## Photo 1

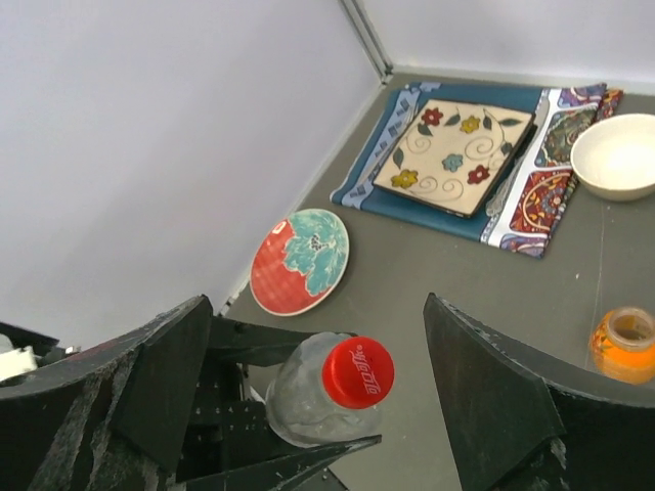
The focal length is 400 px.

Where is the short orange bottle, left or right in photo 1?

right

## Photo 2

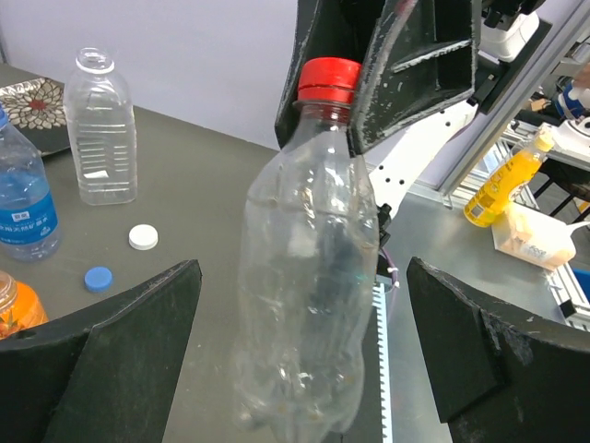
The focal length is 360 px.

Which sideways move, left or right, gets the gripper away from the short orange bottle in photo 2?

right

